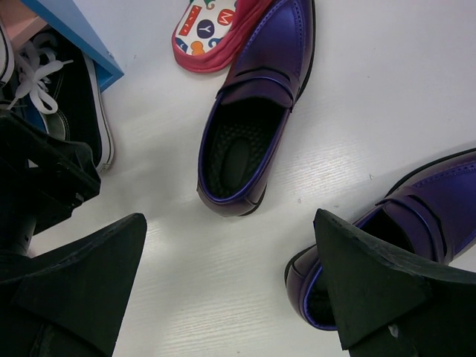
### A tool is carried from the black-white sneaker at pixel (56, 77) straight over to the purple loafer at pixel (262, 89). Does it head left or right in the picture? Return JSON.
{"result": "right"}

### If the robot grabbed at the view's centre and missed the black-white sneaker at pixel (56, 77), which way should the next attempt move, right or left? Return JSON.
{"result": "left"}

